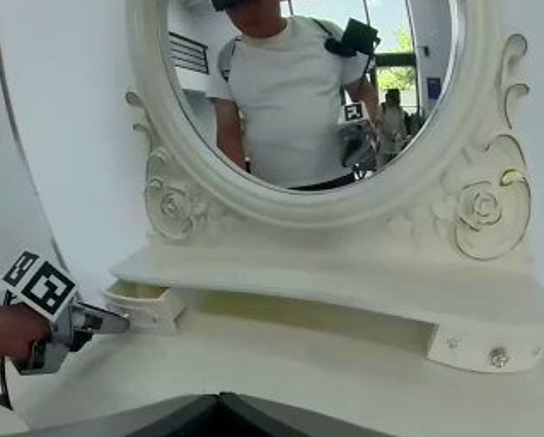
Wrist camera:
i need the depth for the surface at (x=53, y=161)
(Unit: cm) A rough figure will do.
~66 cm

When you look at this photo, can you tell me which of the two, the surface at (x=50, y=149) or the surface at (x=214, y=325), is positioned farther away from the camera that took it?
The surface at (x=50, y=149)

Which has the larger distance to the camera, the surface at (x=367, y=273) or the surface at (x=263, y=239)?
The surface at (x=263, y=239)

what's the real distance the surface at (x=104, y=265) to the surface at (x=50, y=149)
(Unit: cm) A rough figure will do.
~43 cm

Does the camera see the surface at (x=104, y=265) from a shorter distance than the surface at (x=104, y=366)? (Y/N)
N

